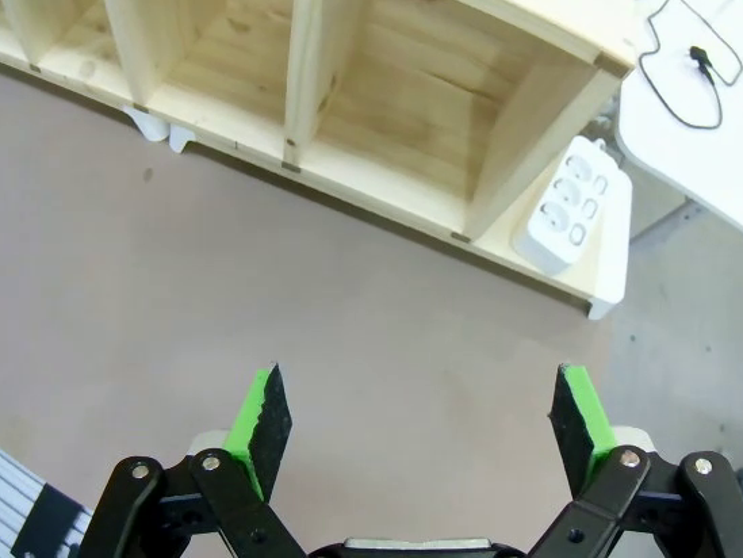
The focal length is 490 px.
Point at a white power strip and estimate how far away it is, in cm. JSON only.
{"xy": [551, 239], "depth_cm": 50.0}
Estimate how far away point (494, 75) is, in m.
0.532
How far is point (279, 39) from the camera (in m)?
0.536
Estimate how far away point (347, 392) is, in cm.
47.8
